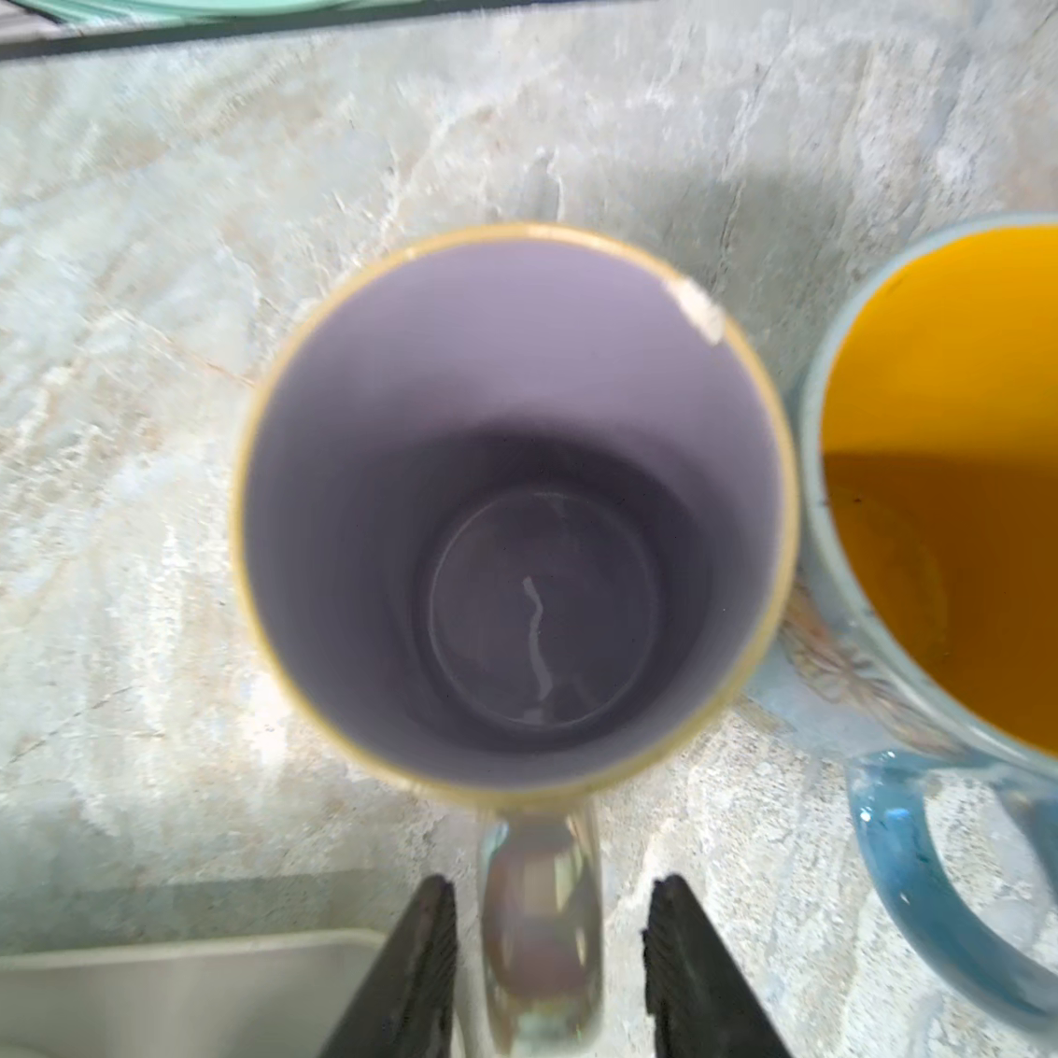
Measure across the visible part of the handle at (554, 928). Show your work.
Real size ≈ 1.8 cm
Edge pixels: (481, 932), (601, 927)
Size in the image = √((601 - 481)² + (932 - 927)²) = 120 px
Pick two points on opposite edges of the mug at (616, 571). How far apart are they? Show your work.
Real size ≈ 7.5 cm
Edge pixels: (332, 739), (795, 467)
Size in the image = √((795 - 332)² + (739 - 467)²) = 537 px
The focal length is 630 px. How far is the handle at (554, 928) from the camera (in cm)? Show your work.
Depth = focal length × real size / size in the image = 630 × 1.8 / 120 = 9.4 cm
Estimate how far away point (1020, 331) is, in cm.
12.0
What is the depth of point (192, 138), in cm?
25.9
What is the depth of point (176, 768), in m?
0.199
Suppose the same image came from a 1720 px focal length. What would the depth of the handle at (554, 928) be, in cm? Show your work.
Depth = focal length × real size / size in the image = 1720 × 1.8 / 120 = 25.8 cm
